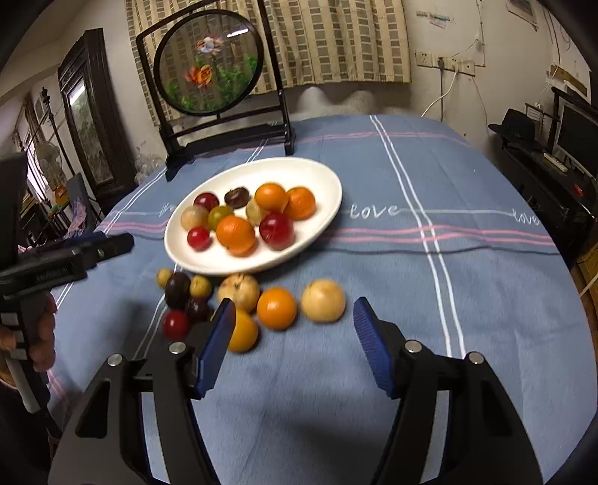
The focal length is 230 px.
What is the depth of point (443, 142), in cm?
39.6
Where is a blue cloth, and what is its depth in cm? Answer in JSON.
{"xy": [298, 410], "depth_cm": 14.0}
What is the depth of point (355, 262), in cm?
23.3
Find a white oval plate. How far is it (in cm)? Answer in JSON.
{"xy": [291, 172], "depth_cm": 37.0}
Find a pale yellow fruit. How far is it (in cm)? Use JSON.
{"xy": [322, 299], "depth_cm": 18.0}
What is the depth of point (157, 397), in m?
0.047
